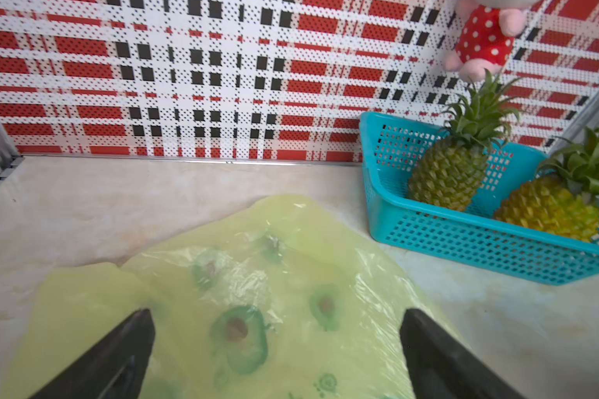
Input: Distance, please: fingertips to the yellow-green plastic bag at x=277, y=298. Report lengths in cm. Tell me briefly.
Output: It's 23.6 cm.
Input: Say whether the arm needs to shift left or right to align with the greenish pineapple at x=448, y=173. Tell me briefly.
Output: Right, I think.
Input: Work out how far left or right the teal basket at x=461, y=237 is from the claw. Report lengths in cm. Tell me briefly.
Output: Roughly 24.7 cm to the right for the teal basket at x=461, y=237.
